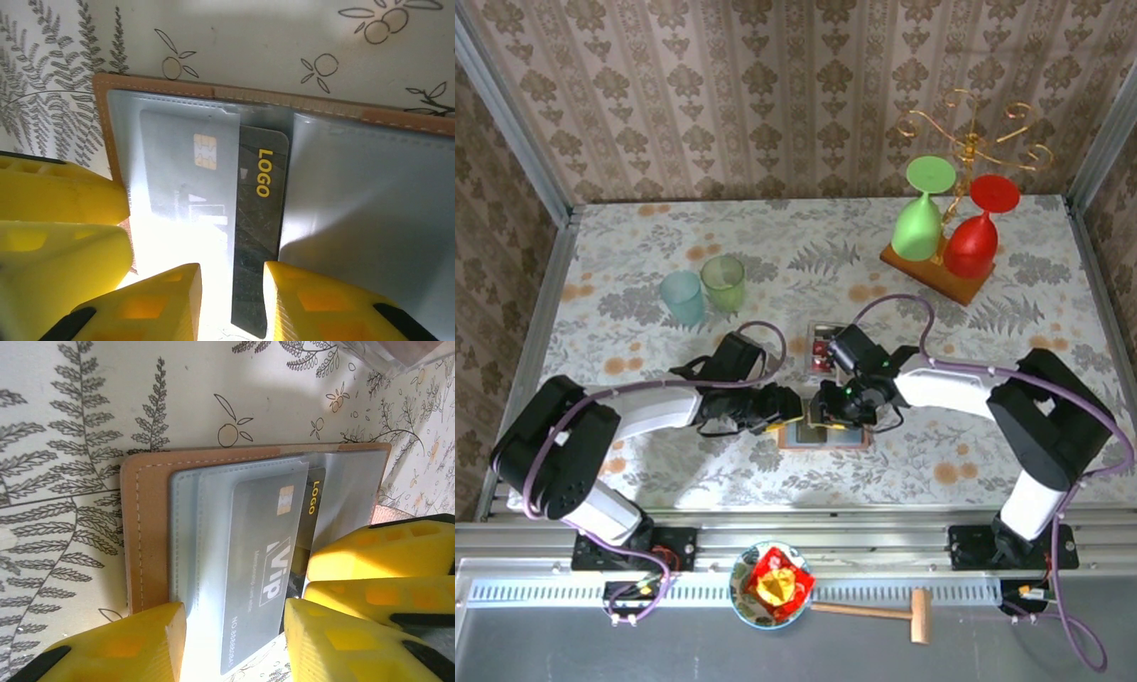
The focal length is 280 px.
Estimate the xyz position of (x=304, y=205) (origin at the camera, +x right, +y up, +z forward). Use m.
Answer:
(0.022, -0.010, 0.080)

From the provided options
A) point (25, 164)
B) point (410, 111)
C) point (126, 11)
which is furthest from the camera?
point (25, 164)

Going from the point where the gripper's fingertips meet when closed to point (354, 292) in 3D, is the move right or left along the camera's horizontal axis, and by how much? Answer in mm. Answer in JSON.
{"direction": "right", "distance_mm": 30}

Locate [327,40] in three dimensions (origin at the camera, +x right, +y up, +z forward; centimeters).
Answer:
(2.4, 3.2, 6.9)

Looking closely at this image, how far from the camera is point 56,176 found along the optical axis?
11.4 cm

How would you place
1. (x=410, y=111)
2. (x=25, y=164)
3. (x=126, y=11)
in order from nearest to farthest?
(x=410, y=111)
(x=126, y=11)
(x=25, y=164)

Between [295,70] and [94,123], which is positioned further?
[94,123]

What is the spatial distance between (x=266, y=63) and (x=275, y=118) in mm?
17

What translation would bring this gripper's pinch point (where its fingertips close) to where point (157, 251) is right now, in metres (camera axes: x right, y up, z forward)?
(-0.035, -0.002, 0.036)

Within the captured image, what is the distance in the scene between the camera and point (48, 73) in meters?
0.136

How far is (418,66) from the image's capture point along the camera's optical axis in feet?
0.201

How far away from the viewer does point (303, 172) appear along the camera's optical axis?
0.077m

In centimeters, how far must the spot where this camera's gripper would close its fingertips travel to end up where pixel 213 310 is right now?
4.6

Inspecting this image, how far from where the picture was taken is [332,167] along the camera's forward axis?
7.2 cm

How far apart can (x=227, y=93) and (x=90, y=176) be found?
77 mm

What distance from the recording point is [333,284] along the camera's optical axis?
0.072m

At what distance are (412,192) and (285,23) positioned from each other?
0.174 feet

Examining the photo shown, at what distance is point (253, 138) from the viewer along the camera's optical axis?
82 mm

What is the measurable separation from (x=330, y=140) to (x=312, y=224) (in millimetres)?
26

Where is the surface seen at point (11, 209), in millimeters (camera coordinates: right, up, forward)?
(-88, -16, 111)

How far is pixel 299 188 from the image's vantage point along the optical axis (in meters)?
0.079

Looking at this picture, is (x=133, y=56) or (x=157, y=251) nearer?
(x=133, y=56)

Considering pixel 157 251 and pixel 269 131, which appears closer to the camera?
pixel 269 131

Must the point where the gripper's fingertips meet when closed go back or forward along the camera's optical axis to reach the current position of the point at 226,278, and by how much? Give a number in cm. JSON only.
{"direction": "forward", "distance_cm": 1.7}

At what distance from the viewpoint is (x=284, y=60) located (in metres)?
0.076

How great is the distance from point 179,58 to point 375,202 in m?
0.075

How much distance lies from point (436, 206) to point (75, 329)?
3.31 inches
